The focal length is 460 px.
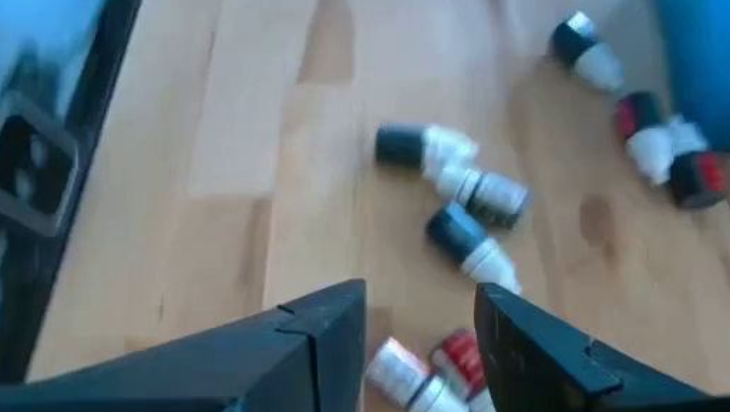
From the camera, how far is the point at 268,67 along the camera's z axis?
267 millimetres

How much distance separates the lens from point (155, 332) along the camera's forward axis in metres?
0.196

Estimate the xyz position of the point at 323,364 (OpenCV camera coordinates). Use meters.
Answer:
(-0.006, 0.023, 0.067)

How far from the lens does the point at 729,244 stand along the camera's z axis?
0.206 meters

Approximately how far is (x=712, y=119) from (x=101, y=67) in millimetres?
323

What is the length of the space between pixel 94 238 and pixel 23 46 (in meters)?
0.123

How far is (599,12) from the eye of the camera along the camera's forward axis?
28.0cm

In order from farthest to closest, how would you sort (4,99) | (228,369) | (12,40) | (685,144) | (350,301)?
1. (12,40)
2. (685,144)
3. (4,99)
4. (350,301)
5. (228,369)

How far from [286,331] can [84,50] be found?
0.910 feet

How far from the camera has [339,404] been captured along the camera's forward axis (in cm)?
7.5

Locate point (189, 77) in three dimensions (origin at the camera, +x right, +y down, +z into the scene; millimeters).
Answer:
(-98, -72, 265)

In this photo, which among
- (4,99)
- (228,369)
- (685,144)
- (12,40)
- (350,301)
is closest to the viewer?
(228,369)

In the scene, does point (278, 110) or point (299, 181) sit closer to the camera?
point (299, 181)

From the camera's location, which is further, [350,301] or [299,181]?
[299,181]

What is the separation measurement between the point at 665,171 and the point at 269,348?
22.0cm

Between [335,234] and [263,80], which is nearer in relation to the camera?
[335,234]

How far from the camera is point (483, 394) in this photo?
0.165 m

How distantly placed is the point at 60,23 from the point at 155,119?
0.097 m

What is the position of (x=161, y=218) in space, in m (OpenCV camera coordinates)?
(-0.096, 0.006, 0.223)

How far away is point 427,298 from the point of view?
199 mm

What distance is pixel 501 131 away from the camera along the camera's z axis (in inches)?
9.44

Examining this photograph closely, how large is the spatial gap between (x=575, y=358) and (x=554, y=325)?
1.3 cm

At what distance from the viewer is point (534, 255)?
207 mm
